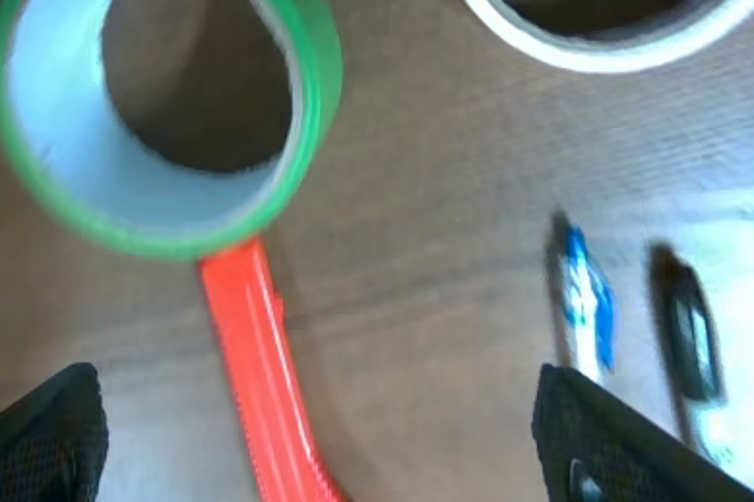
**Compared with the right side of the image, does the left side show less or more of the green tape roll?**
more

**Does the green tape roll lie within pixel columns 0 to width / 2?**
yes

